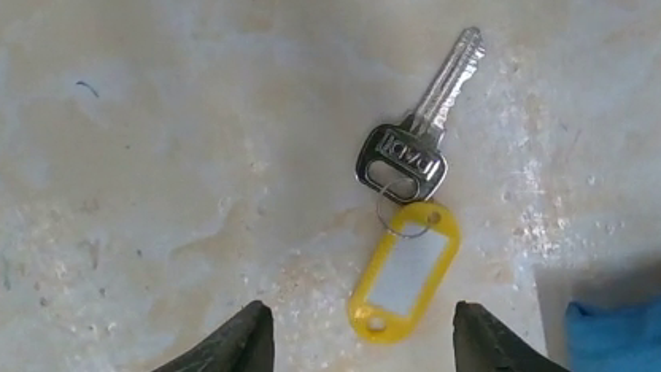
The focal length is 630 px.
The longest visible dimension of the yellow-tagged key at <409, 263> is 4.8 cm.
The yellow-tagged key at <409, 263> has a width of 2.2 cm.
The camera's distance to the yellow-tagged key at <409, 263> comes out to 19.0 cm.
